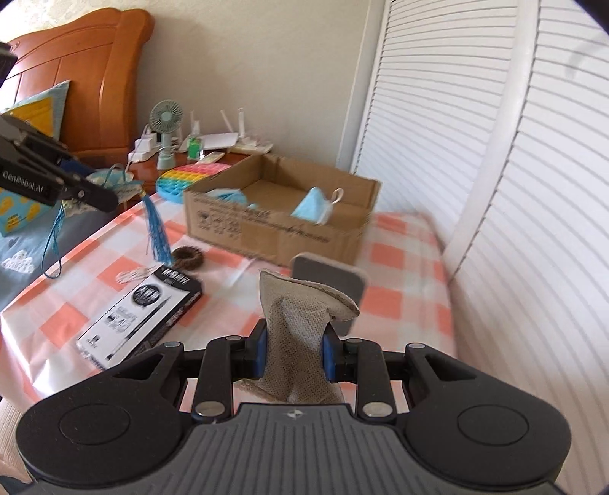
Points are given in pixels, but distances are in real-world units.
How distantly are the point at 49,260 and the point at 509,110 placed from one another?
36.08 inches

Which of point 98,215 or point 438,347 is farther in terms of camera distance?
point 98,215

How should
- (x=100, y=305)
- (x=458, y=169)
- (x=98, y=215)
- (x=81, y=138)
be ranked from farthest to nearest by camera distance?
(x=81, y=138) → (x=98, y=215) → (x=458, y=169) → (x=100, y=305)

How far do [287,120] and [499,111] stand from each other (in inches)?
33.43

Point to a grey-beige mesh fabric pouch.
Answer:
(301,335)

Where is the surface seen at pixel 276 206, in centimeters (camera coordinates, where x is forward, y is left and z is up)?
(50.8, 3.1, 10.1)

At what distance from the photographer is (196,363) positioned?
0.086 meters

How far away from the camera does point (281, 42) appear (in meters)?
0.818

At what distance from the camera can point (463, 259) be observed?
1.381ft

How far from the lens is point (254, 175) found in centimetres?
56.4

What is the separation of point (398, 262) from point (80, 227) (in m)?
0.735

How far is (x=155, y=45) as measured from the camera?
2.443ft

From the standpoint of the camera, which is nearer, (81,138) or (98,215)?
(98,215)

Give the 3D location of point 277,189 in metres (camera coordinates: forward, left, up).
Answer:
(0.568, 0.034, 0.149)

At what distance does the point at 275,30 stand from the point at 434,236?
0.913m

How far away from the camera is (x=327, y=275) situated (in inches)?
8.89

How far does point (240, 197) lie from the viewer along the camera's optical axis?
17.51 inches

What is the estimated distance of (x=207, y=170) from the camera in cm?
61.6
